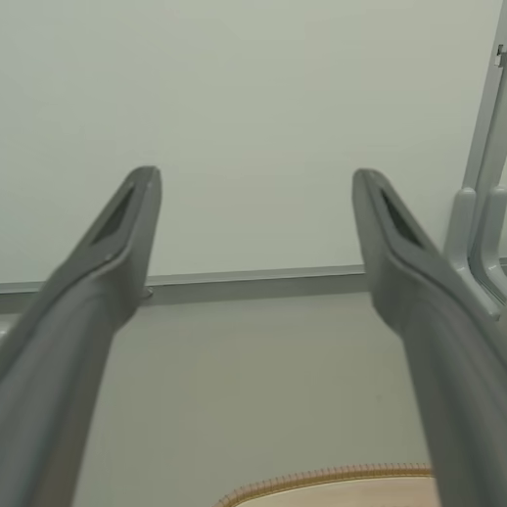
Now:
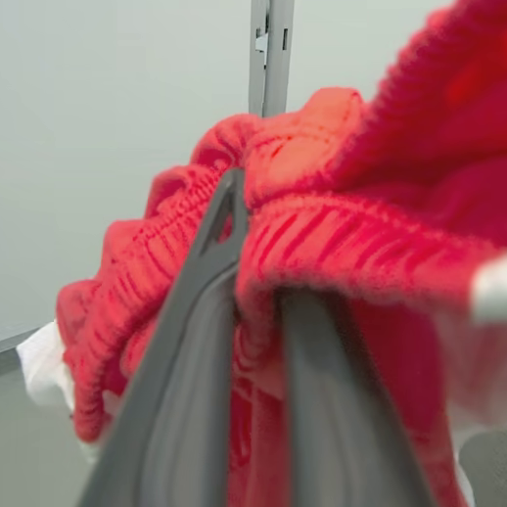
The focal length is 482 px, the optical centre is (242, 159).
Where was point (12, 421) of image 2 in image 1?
[227, 339]
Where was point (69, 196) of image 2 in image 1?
[305, 169]
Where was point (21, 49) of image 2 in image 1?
[294, 43]
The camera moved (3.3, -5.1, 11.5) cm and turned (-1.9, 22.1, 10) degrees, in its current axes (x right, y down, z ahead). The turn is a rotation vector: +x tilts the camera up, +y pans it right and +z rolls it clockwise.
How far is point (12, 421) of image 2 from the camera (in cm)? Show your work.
In image 1: (227, 339)
Lens distortion: too large to triangulate
Depth by eye ~ 63.1 cm
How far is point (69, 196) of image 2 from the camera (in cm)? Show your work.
In image 1: (305, 169)
Lens distortion: small
Without the rotation = (305, 169) rotated by (1.9, -22.1, -10) degrees = (116, 158)
Parallax in x = 116 - 69 = 47 px
Pixels from centre = 116 - 242 = -126 px
Depth = (focal length * move right - pixels from centre * move ahead) / parallax = (482 * 3.3 - (-126) * 11.5) / 47 = (1590.6 - (-1449)) / 47 = 3039.6 / 47 = 64.7 cm
